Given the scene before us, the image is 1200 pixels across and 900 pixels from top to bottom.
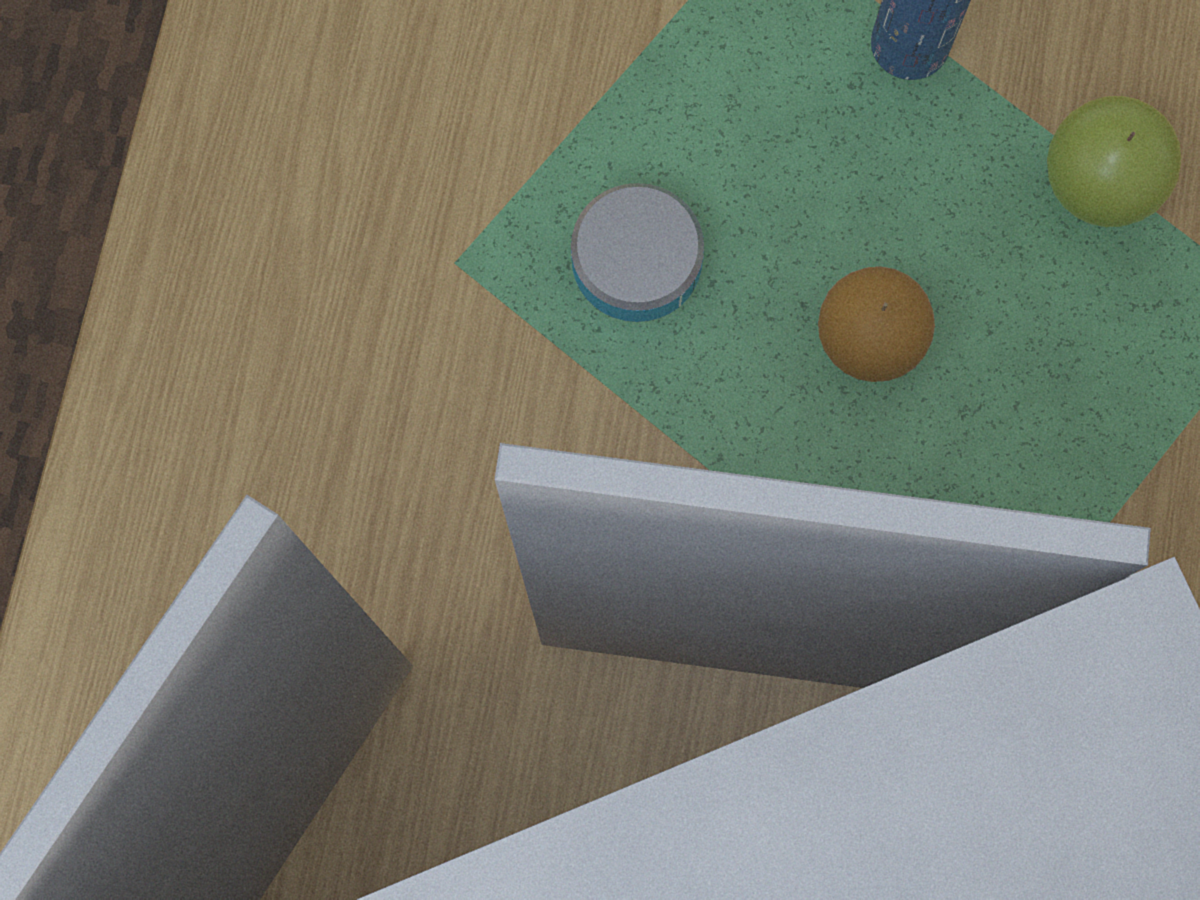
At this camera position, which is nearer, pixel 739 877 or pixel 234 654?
pixel 739 877

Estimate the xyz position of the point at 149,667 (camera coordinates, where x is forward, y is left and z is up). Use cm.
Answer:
(71.3, 16.3, -7.9)

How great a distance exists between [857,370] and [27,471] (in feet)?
3.498

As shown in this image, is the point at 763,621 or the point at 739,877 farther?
the point at 763,621

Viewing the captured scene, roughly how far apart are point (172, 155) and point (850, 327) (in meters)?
0.463

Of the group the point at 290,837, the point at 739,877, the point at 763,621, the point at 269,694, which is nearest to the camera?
the point at 739,877

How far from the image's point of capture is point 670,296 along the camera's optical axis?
1.245 m

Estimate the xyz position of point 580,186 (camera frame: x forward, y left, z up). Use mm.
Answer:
(1297, 13, 174)

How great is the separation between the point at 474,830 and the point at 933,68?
0.575 metres

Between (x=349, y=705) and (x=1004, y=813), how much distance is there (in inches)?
19.19

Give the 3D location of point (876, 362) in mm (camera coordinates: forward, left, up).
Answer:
(1215, -171, 54)

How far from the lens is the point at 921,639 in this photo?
38.68 inches

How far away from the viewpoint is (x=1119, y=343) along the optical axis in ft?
4.173

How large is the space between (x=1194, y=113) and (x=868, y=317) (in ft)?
0.944

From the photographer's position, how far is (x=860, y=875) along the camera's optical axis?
0.696 meters

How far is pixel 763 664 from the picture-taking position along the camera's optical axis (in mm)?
1173

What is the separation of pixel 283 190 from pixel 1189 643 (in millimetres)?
761

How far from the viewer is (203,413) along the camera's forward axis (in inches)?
49.84

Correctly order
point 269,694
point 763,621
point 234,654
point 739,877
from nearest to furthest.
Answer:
1. point 739,877
2. point 234,654
3. point 269,694
4. point 763,621

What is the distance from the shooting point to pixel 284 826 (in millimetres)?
1127

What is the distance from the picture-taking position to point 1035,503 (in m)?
1.249

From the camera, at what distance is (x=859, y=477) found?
125.4cm
